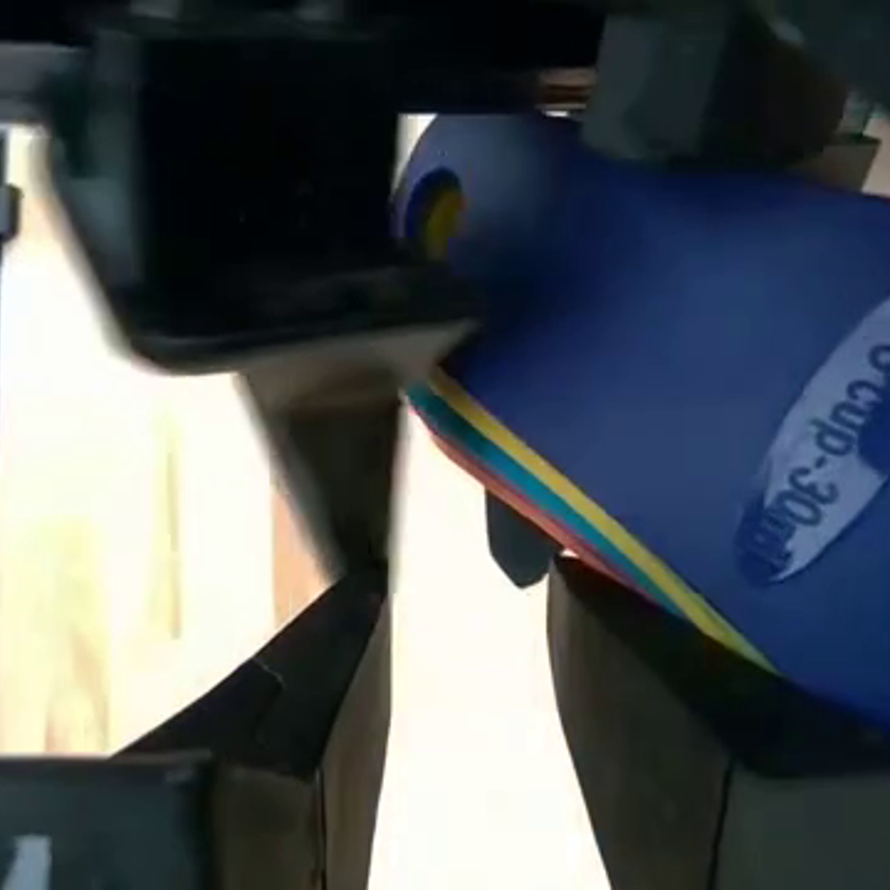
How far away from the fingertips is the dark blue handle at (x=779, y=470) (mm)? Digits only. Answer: 47
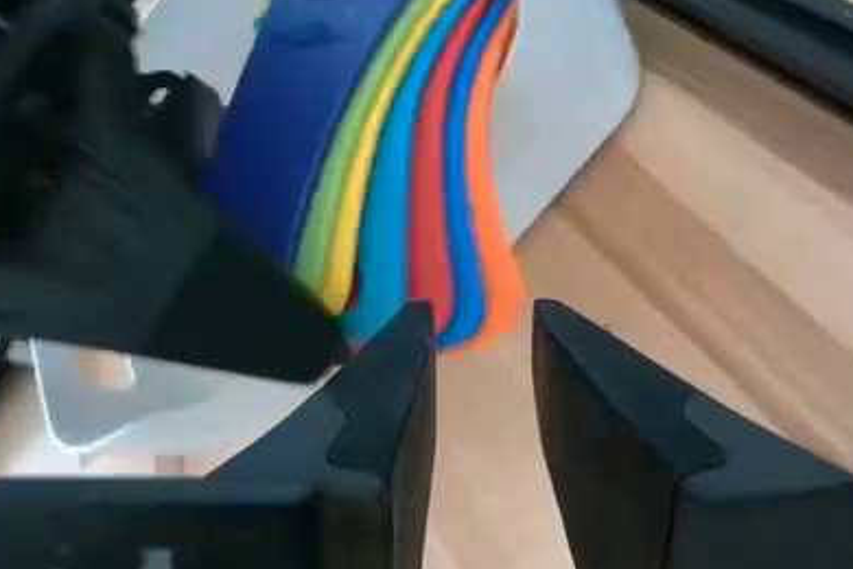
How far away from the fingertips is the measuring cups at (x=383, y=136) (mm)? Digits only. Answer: 55
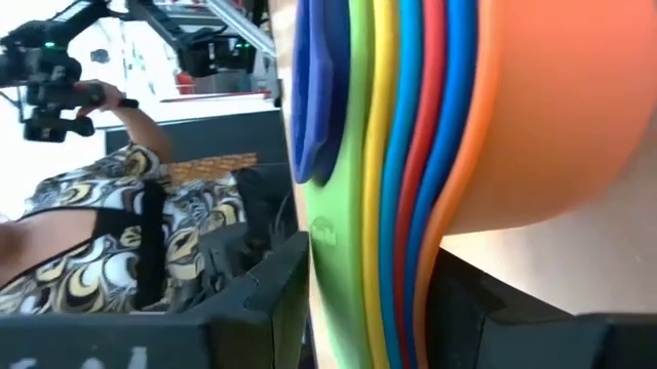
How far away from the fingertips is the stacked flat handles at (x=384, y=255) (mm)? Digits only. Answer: 39
